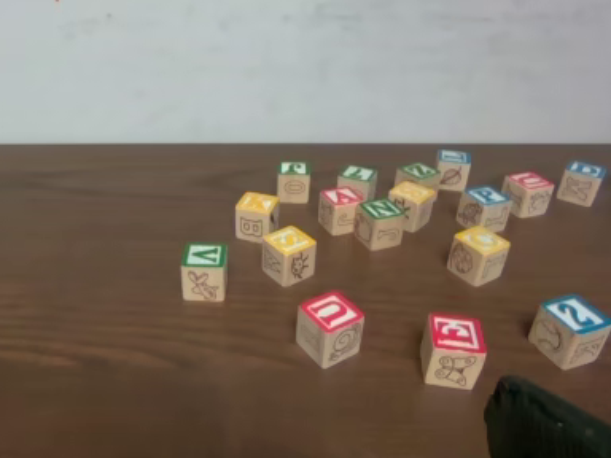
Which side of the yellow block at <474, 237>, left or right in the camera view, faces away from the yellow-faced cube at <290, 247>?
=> right
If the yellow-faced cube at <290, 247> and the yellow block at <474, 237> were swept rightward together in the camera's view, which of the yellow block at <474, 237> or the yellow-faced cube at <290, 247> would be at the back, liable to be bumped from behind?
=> the yellow-faced cube
